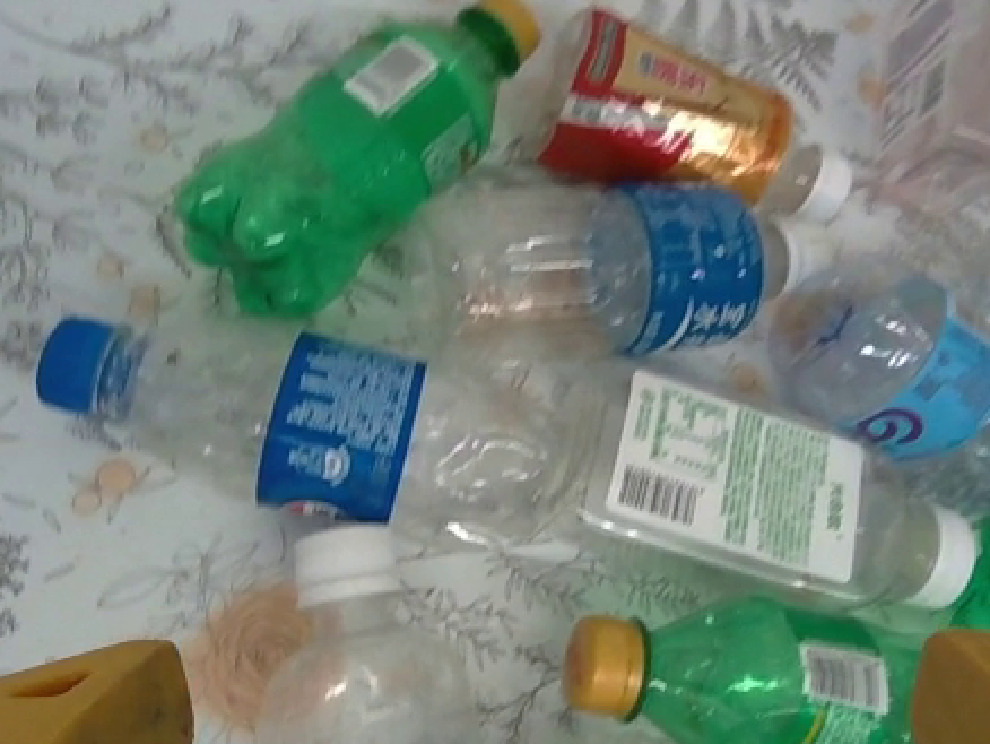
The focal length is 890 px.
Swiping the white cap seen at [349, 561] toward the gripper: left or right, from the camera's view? right
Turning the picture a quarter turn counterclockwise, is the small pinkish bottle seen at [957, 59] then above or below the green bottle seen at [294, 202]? above
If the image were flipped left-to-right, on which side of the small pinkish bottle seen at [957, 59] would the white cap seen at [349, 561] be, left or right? right
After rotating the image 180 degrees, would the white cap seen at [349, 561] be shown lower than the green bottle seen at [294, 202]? no
